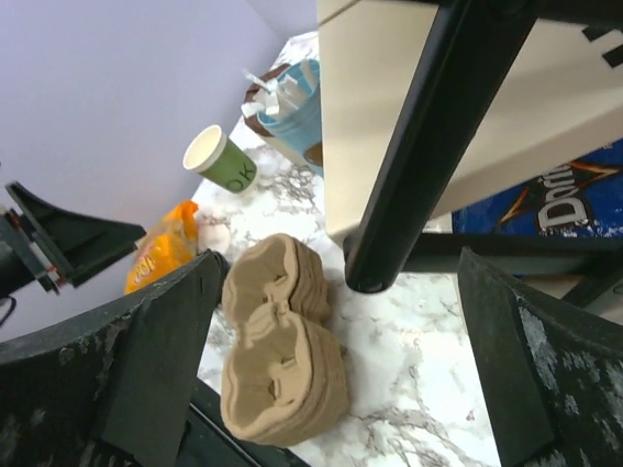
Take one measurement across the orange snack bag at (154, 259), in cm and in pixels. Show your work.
Actual span: about 15.4 cm
Edges: (125, 287), (195, 221)
Span in pixels = sqrt((195 - 125)^2 + (287 - 221)^2) = 96 px
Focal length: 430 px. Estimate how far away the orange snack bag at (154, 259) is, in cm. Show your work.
Depth = focal length * actual span / span in pixels = 430 * 15.4 / 96 = 69.0 cm
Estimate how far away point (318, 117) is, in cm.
50.3
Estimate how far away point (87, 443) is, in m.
0.075
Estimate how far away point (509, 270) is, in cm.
25.0
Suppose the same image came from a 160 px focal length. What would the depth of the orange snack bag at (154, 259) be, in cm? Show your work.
Depth = focal length * actual span / span in pixels = 160 * 15.4 / 96 = 25.7 cm
